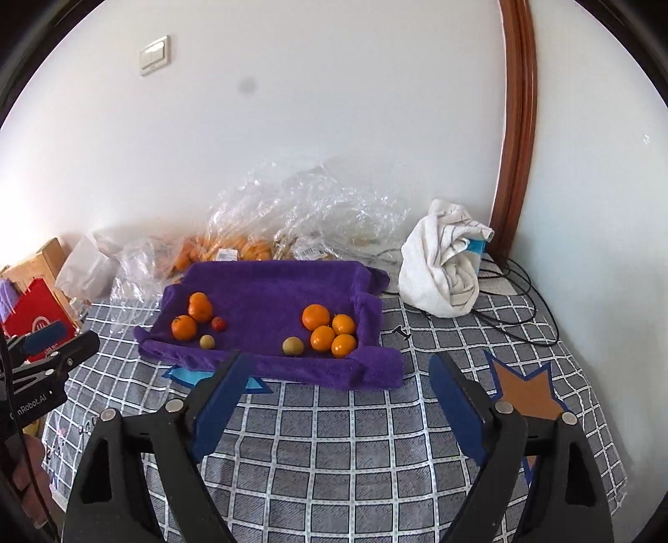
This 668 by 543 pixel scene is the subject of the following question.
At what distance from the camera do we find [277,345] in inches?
13.70

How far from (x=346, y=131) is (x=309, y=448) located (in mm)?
533

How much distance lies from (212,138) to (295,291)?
0.381 m

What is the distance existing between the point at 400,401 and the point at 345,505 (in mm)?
139

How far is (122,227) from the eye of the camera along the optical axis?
54.0 centimetres

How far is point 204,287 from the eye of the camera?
0.438m

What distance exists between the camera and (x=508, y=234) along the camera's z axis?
53.1cm

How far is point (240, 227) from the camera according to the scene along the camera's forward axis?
1.683 feet

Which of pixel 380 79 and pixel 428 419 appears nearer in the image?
pixel 428 419

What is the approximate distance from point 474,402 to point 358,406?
0.761 ft

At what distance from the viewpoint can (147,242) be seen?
0.455 meters

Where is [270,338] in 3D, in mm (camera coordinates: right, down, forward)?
(-99, 79, 357)

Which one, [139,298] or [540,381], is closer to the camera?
[540,381]

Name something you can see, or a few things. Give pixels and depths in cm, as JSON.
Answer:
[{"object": "bunched white cloth", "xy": [443, 272], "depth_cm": 35.4}]

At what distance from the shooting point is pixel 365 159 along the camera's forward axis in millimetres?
489

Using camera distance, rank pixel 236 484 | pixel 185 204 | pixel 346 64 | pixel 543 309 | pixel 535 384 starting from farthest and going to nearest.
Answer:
1. pixel 185 204
2. pixel 543 309
3. pixel 346 64
4. pixel 535 384
5. pixel 236 484

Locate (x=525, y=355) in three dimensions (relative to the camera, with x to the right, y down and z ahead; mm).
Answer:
(285, 109, 306)

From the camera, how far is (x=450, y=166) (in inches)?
19.44
